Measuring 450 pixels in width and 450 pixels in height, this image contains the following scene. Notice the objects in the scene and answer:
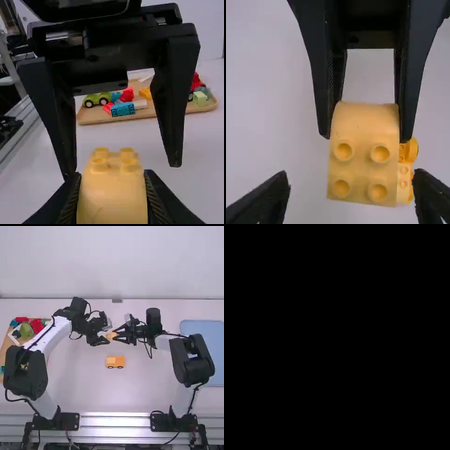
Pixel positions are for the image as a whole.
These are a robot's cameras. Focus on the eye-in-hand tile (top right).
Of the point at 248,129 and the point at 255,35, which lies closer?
the point at 248,129

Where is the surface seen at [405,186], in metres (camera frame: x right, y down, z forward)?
(0.080, 0.088, 0.209)

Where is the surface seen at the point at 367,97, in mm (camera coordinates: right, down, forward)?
(49, -24, 292)

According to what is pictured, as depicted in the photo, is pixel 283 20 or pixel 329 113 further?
pixel 283 20

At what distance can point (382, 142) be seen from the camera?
0.08 meters

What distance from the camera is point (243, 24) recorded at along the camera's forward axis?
340mm

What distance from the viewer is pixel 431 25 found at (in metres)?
0.07

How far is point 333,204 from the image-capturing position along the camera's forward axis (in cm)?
23.7

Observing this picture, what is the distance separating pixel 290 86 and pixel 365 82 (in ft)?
0.40

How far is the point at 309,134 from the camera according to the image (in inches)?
10.61

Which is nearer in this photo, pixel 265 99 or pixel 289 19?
pixel 265 99

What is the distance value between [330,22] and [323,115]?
4.4cm

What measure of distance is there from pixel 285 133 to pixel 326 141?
2.45 inches

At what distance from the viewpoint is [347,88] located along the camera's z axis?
0.30 m

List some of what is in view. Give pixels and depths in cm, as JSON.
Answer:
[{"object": "studded brick", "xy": [362, 170], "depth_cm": 7.9}]

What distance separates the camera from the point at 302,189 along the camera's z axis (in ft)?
0.80

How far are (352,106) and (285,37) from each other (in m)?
0.29

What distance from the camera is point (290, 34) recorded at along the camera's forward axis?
334mm
